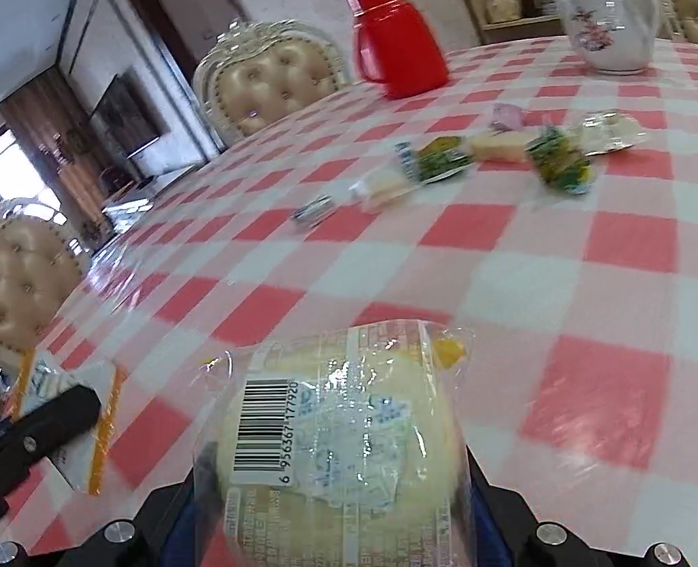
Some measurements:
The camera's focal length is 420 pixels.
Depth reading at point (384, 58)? 62.9cm
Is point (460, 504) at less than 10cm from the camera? yes
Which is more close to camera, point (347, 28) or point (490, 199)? point (490, 199)
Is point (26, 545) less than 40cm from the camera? yes
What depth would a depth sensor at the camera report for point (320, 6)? 137.8cm
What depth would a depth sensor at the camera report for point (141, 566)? 5.9cm
